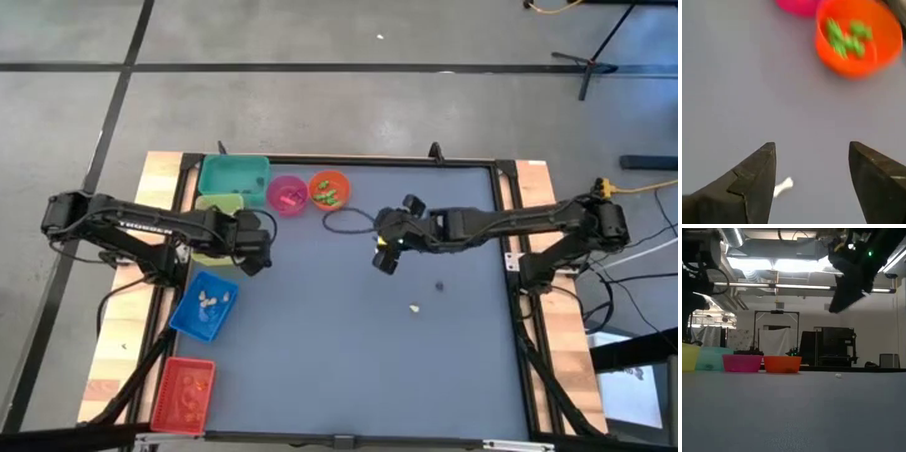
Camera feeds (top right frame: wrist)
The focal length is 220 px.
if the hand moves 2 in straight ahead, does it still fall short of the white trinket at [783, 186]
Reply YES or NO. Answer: YES
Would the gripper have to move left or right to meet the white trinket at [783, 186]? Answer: From what I can see, left.
